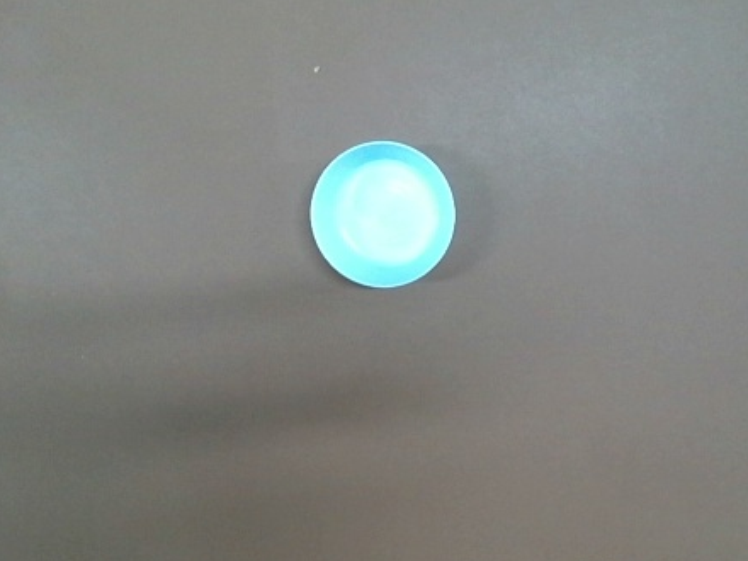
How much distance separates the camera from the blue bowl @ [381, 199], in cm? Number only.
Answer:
57.8
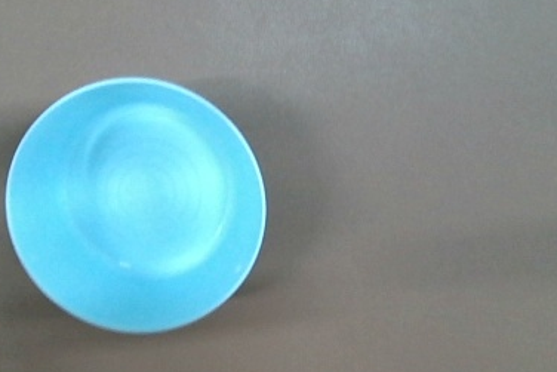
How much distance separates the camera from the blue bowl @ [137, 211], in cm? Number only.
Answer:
31.1
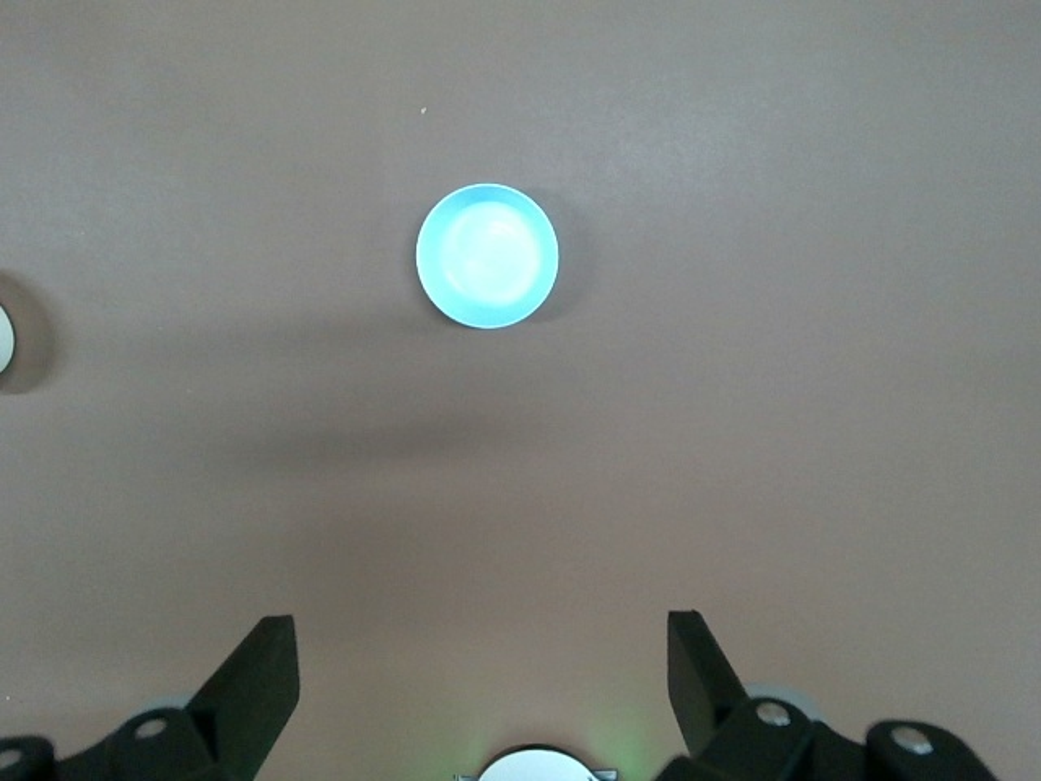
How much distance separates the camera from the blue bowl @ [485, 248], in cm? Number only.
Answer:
56.3
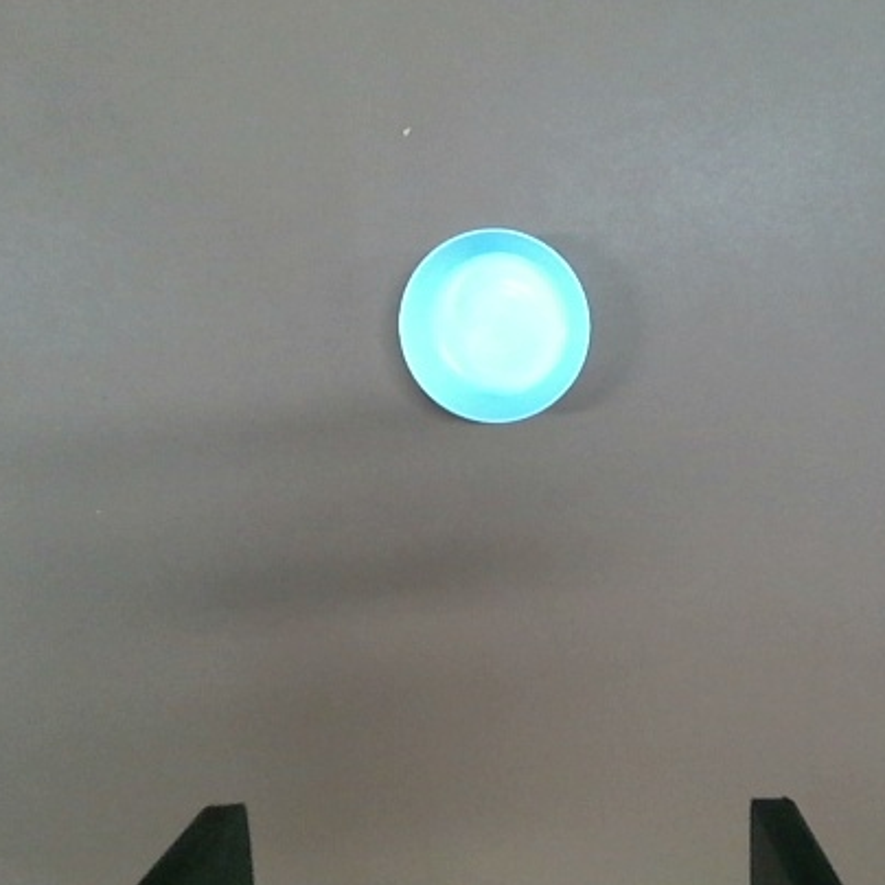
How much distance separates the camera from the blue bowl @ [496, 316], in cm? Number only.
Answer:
56.5
